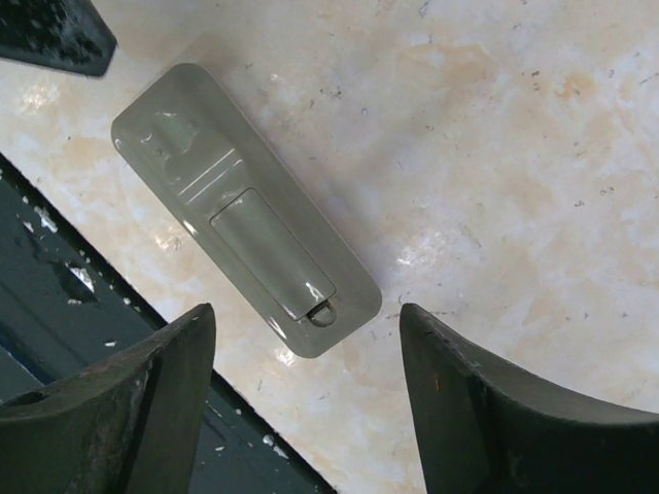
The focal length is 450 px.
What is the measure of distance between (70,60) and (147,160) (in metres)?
0.07

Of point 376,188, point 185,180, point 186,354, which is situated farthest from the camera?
point 376,188

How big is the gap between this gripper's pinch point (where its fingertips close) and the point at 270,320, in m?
0.05

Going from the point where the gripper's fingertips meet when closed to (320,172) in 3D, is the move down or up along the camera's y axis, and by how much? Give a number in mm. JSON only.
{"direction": "up", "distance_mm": 54}

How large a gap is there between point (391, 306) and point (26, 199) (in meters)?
0.17

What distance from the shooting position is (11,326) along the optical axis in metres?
0.21

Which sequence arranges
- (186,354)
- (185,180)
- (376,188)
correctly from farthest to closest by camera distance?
1. (376,188)
2. (185,180)
3. (186,354)

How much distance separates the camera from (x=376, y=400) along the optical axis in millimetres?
224

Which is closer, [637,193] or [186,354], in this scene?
[186,354]

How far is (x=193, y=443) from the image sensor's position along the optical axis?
0.393ft

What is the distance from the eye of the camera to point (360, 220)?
20.2 centimetres

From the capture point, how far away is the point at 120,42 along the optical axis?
182 mm

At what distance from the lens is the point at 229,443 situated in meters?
0.23

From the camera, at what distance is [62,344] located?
8.39 inches

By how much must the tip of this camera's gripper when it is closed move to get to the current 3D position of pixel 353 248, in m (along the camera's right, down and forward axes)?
(0.018, -0.021, 0.056)

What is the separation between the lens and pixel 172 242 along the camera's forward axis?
0.20 meters

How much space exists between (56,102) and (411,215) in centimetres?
16.3

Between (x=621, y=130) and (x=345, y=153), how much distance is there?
0.392ft

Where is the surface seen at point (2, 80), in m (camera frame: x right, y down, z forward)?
(-0.140, -0.071, 0.186)

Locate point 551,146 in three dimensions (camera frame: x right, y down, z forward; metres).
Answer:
(0.096, -0.044, 0.195)

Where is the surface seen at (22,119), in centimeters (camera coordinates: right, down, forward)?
(-13.4, -5.6, 19.0)

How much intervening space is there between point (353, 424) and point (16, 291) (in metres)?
0.18

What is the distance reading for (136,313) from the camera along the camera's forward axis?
0.21 meters

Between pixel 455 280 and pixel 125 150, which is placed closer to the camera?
pixel 125 150

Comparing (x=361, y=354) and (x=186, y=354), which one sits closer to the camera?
(x=186, y=354)

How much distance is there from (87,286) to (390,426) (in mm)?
165

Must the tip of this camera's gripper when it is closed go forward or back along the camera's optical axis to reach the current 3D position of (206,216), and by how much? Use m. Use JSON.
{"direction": "forward", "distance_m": 0.029}
